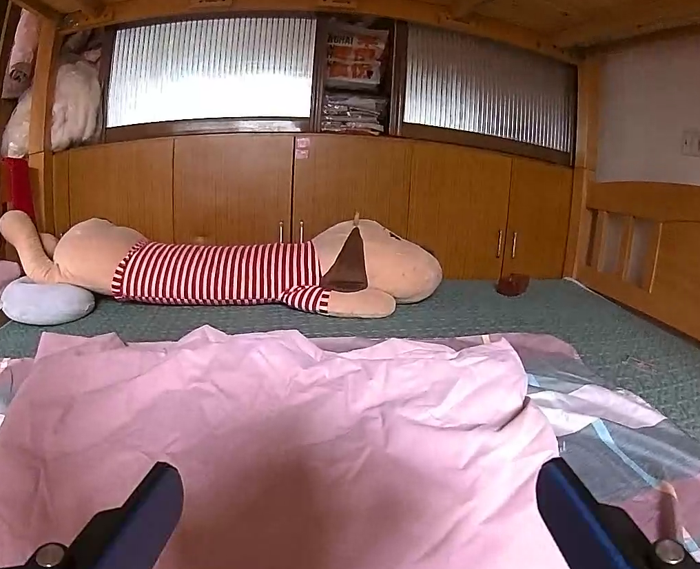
From this vantage point, how far off is point (548, 140)? (in meters) 1.459 m
From the camera's point of view, is point (229, 417) more than 0.2 m away? Write 1 for yes and 0 for no. 1
Along the viewing direction, how far away is point (238, 344)? (in meters) 0.399 m
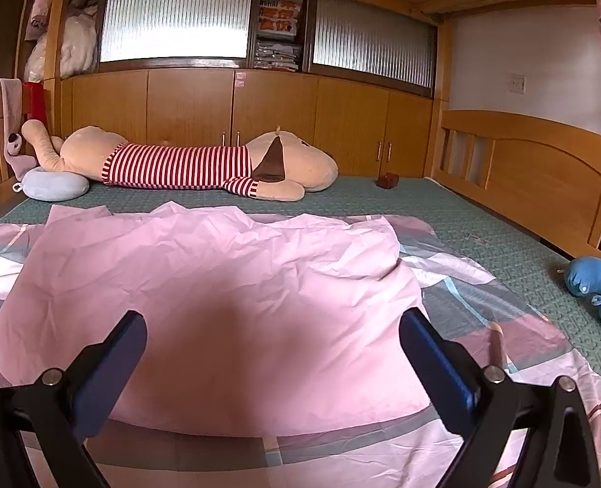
From this vantage point, how far off is point (525, 139)? (in meters) 1.016 m
From the camera's point of view, is point (426, 137) more than 3.2 m away? Write 1 for yes and 0 for no. 0
Along the viewing direction, how far away is point (488, 98)? (in meters) 1.201 m
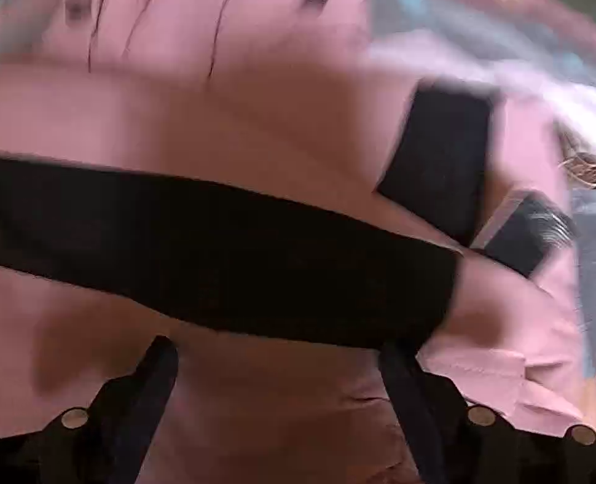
From this vantage point, how far off is point (78, 20)? (in meters) 0.204 m
From the camera's point of view, is point (300, 448) more than 0.3 m away? Write 1 for yes and 0 for no. 0
Along the viewing direction, how far away is point (539, 42)? (in meters) 0.369 m
